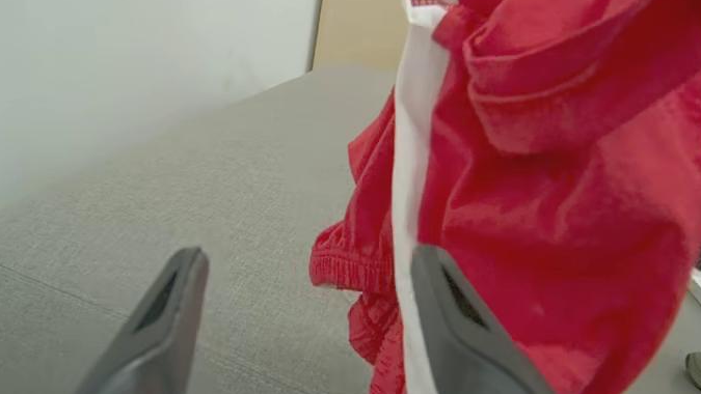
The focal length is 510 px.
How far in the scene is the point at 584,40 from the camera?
128mm

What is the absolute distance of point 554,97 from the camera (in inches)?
5.43

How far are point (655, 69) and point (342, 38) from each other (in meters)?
1.511

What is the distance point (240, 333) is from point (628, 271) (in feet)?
0.929

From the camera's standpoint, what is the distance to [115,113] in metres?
0.877

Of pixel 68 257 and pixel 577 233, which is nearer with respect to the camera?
pixel 577 233

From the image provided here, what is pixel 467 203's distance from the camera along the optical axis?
0.536 feet

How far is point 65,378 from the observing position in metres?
0.370

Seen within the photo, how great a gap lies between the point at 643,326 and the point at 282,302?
0.278m

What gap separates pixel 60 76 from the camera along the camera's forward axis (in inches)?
29.16

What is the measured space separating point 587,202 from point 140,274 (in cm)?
34.9

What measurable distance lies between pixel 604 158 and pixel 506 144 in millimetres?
25

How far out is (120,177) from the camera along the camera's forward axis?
500 mm

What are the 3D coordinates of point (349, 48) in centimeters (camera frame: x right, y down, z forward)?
(-0.5, -45.3, 156.9)

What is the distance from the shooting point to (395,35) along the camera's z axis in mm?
1495

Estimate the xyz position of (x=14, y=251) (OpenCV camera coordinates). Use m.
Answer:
(-0.290, 0.046, 0.404)

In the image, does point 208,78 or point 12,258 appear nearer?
point 12,258

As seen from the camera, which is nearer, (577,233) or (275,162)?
(577,233)

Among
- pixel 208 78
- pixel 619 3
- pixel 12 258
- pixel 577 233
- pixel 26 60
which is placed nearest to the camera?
pixel 619 3

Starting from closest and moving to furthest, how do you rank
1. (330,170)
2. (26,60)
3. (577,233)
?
(577,233)
(330,170)
(26,60)

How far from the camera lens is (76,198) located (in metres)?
0.464

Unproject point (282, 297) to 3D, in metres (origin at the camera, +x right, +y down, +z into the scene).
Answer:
(-0.053, 0.079, 0.393)

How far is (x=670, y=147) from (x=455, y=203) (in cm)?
5.9
